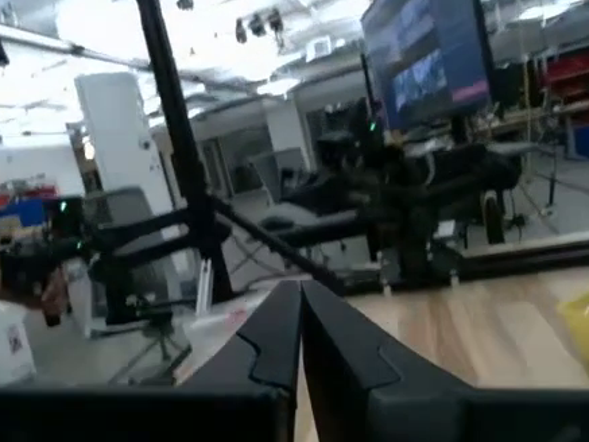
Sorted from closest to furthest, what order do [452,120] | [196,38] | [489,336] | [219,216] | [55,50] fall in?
[489,336]
[219,216]
[452,120]
[55,50]
[196,38]

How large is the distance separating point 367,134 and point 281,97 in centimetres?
414.1

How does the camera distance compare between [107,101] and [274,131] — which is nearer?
[107,101]

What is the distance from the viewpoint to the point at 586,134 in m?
4.769

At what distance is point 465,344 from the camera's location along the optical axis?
1.765ft

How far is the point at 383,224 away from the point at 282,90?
4.124 metres

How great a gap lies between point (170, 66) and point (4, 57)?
3942 mm

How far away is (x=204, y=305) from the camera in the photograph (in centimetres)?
75.3

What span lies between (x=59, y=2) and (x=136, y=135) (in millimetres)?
1225

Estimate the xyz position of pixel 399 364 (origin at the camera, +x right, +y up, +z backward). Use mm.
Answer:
(15, -21, -65)

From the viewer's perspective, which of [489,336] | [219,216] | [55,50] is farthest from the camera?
[55,50]

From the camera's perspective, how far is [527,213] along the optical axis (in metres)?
3.488

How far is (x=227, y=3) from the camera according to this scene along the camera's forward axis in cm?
429.8

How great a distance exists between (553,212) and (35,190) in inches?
178.16

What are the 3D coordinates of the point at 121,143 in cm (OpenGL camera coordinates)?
(-155.9, 69.9, -382.1)

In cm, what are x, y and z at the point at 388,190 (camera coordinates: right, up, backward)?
(14.8, 4.8, -71.1)

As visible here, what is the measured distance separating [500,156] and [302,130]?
3989 mm

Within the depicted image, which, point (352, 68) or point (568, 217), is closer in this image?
point (568, 217)

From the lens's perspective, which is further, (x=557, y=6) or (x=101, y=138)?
(x=557, y=6)

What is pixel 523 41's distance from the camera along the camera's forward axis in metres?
4.551

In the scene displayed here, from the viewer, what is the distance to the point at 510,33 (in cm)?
453.4

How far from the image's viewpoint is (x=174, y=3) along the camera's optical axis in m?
3.963

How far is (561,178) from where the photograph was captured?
4314 mm
